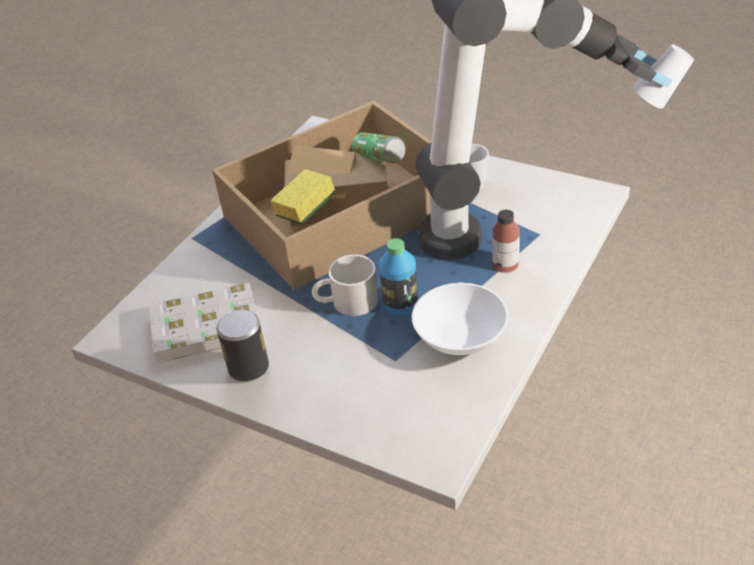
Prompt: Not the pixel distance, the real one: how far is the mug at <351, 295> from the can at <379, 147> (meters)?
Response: 0.35 meters

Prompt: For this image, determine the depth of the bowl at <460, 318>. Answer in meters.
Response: 1.70 meters

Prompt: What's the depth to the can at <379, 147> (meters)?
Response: 1.89 meters

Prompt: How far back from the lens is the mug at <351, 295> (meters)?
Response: 1.70 meters

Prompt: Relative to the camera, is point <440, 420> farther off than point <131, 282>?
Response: Nope

